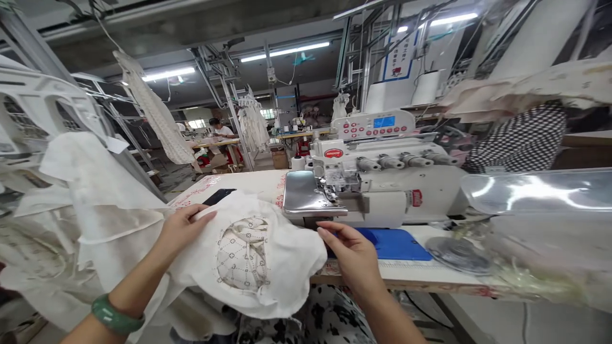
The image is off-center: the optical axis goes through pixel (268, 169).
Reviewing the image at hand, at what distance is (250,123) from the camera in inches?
101.01

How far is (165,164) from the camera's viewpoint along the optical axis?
13.588ft

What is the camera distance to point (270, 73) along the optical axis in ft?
6.171

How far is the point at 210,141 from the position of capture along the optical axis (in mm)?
2334

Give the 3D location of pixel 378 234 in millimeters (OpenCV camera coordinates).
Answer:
(219, 172, 299)

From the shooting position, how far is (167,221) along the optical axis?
24.7 cm

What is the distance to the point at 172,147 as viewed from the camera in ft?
3.914

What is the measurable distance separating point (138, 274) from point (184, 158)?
1.204 m

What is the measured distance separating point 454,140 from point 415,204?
0.173 metres

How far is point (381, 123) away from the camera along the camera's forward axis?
12.46 inches

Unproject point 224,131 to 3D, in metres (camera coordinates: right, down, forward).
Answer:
(-0.874, -0.995, 2.899)

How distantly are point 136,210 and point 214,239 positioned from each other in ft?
0.526

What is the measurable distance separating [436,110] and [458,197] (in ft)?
1.182

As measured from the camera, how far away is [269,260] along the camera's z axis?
0.803ft

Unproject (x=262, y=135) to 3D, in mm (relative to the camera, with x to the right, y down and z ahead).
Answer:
(-116, -776, 2536)

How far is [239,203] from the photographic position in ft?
1.050

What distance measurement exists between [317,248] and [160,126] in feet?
4.535

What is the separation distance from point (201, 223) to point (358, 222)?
305 millimetres
